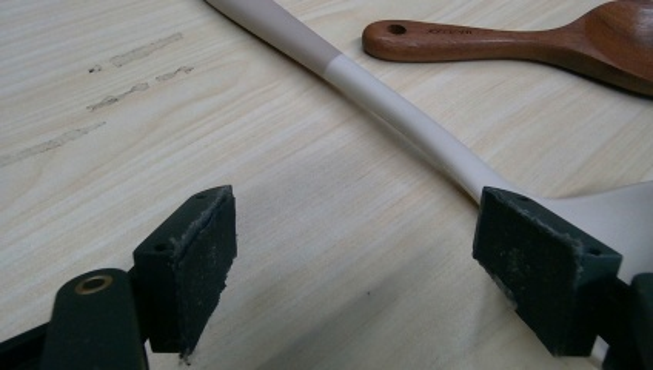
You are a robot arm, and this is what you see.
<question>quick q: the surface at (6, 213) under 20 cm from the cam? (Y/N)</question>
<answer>Y</answer>
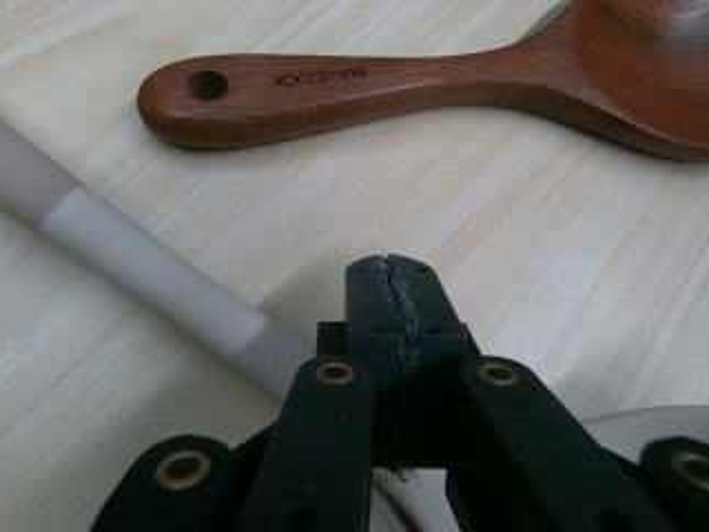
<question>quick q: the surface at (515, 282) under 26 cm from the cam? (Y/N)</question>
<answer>Y</answer>
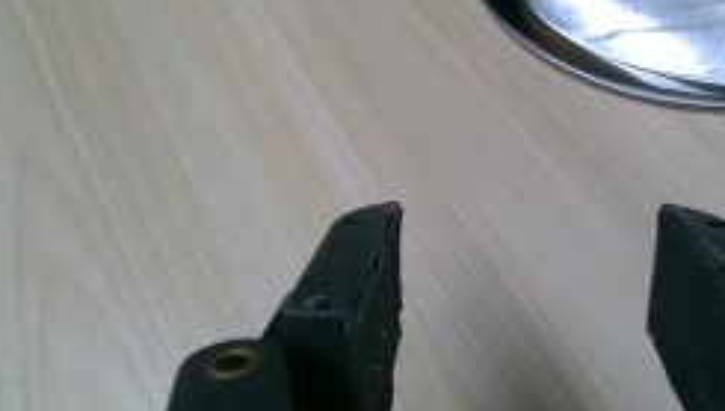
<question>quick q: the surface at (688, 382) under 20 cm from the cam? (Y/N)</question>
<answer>Y</answer>
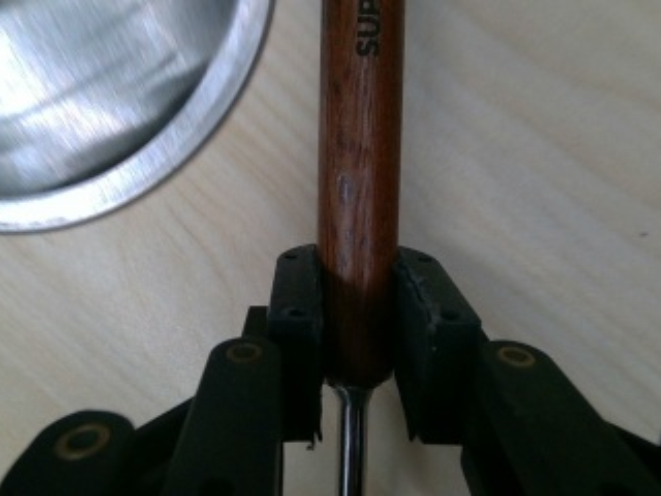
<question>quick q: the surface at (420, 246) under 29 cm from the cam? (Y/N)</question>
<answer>Y</answer>
